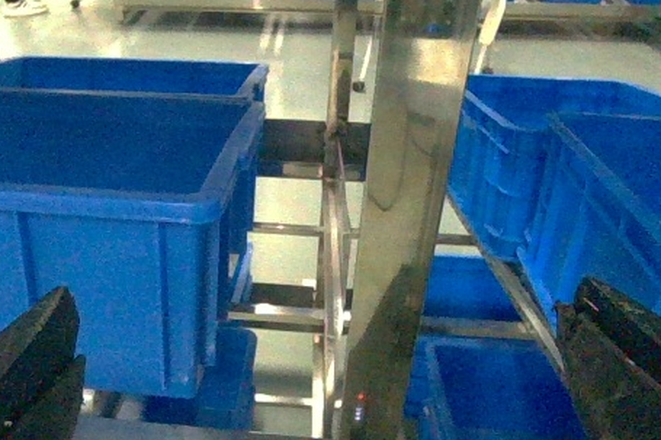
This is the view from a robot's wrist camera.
Question: What is the Euclidean distance from the gripper fingertips to the large blue bin at x=629, y=214 (m)? Just the number.
Answer: 0.397

